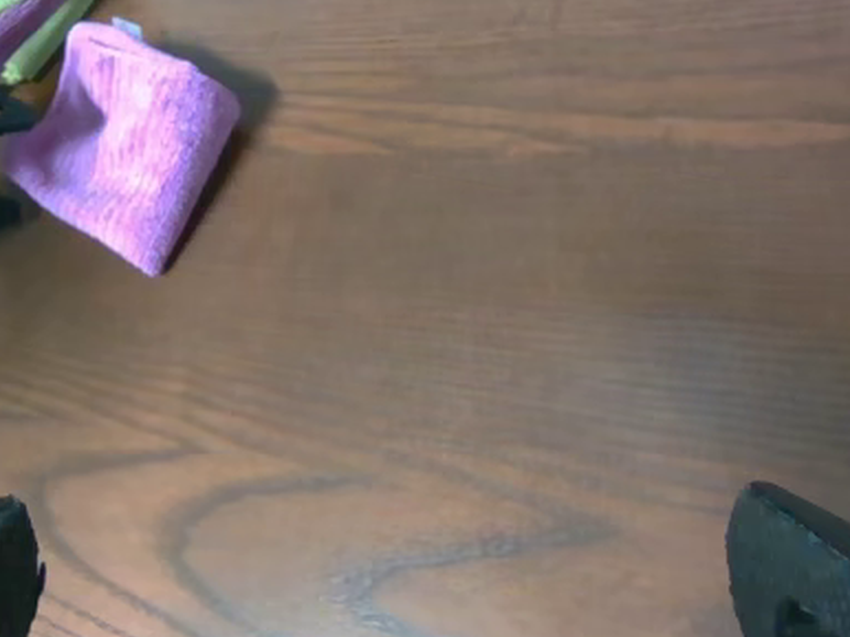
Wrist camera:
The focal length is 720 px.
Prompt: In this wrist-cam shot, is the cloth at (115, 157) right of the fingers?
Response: no

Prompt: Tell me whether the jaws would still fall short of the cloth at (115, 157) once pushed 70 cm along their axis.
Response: no

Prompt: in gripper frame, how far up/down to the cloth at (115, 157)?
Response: down: 3.7 cm

